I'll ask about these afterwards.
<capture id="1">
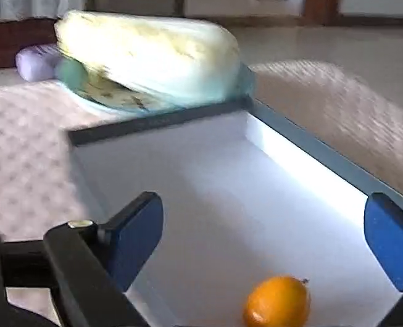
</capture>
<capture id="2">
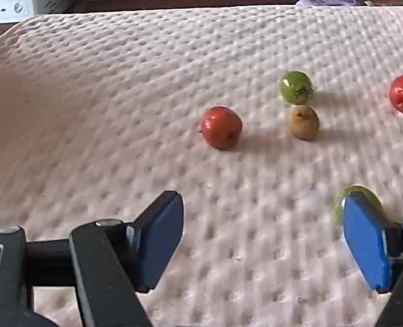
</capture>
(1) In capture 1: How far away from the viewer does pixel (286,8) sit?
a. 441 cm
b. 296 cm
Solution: b
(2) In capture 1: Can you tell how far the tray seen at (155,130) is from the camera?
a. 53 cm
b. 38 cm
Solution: b
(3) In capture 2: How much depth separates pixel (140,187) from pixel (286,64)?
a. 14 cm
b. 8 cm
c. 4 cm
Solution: a
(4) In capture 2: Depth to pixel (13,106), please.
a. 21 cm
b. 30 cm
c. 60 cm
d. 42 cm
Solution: d
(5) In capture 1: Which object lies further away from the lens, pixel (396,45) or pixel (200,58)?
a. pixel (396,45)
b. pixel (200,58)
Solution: a
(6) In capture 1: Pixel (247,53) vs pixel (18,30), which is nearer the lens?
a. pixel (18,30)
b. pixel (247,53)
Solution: a
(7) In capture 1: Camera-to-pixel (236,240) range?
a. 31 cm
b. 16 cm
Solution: a
